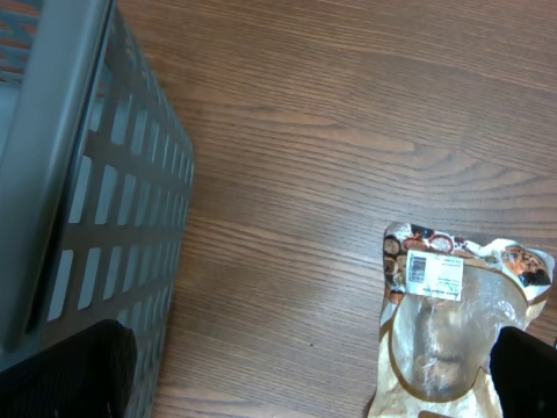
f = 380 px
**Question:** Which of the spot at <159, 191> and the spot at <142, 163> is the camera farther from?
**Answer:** spot at <159, 191>

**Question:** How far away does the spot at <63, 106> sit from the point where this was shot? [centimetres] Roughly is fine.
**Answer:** 11

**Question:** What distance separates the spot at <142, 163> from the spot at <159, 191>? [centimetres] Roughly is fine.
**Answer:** 5

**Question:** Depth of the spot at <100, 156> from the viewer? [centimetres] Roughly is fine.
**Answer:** 15

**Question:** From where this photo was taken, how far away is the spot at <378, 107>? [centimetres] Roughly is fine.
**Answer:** 38

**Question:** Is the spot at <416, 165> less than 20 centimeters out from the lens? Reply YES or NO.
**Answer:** NO.

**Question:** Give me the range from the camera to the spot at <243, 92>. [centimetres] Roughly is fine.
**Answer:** 39

